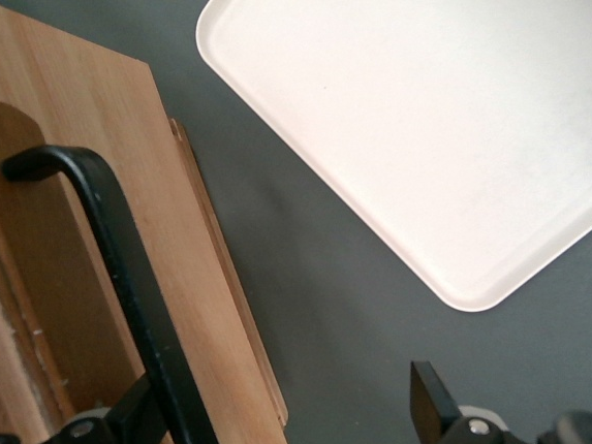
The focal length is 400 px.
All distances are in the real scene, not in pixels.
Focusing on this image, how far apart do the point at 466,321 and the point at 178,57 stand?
1.254 ft

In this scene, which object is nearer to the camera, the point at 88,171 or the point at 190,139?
the point at 88,171

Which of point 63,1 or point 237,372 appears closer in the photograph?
point 237,372

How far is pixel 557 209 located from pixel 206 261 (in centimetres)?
28.7

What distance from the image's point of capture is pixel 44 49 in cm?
18.6

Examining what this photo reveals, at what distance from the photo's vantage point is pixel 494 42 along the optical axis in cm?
31.9

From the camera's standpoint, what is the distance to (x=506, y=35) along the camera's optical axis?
12.43 inches

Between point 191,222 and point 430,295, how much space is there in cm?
23.7

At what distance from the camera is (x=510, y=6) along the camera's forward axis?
1.024 ft

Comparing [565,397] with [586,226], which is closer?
[586,226]

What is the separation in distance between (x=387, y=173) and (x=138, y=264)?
10.88 inches

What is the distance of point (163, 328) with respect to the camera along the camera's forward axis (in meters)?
0.123

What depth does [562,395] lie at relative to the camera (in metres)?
0.343

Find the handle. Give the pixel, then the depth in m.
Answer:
(134, 294), 0.118 m

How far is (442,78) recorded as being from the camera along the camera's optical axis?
0.335m

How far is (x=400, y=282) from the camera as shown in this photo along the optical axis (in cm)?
37.4

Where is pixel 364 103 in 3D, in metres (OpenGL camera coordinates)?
(0.061, 0.106, -0.358)

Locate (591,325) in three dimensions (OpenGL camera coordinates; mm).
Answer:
(255, -90, -328)
